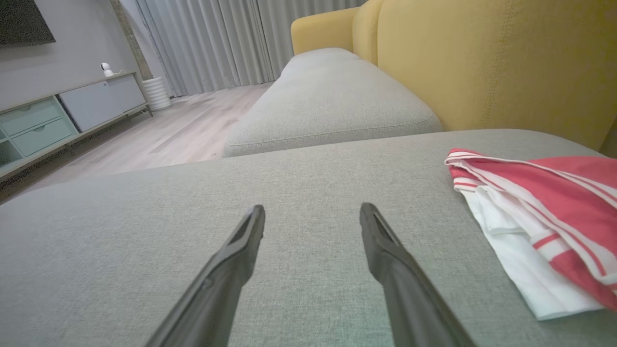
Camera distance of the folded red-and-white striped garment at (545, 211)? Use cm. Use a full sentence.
The estimated depth of the folded red-and-white striped garment at (545, 211) from the camera is 16.6 centimetres.

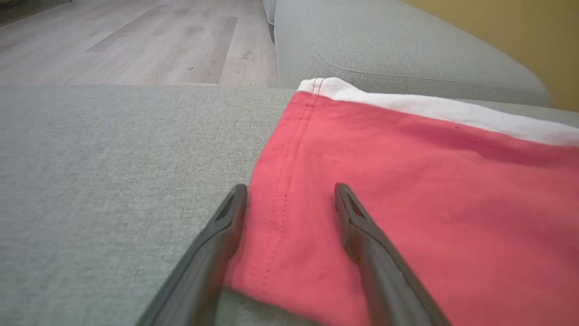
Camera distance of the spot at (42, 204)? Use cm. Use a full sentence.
The estimated depth of the spot at (42, 204) from the camera is 9.2 centimetres.

